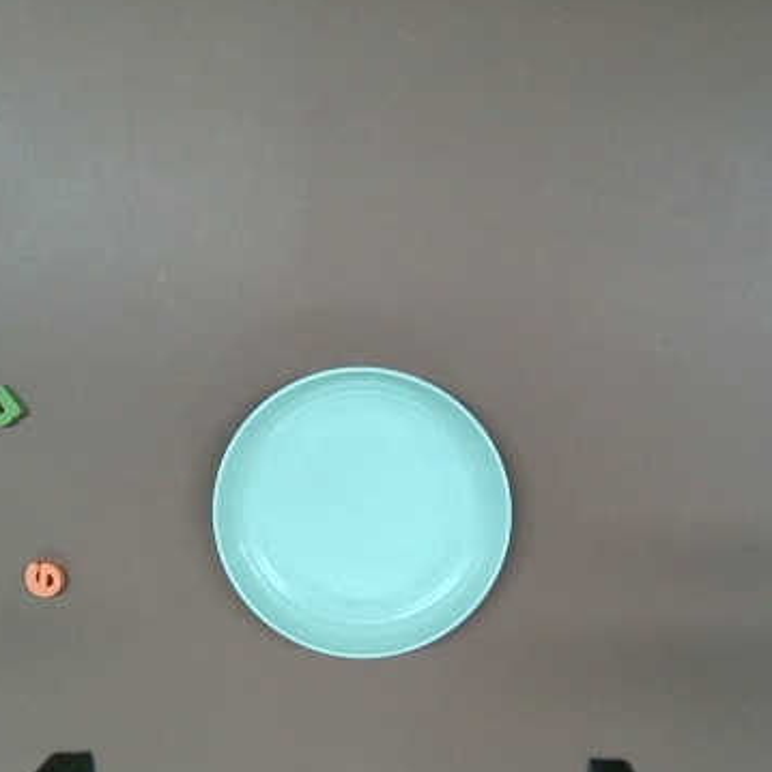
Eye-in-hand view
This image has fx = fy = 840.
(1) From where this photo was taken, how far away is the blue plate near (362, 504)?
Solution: approximately 0.574 metres
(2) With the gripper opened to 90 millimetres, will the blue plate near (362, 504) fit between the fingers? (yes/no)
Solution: no
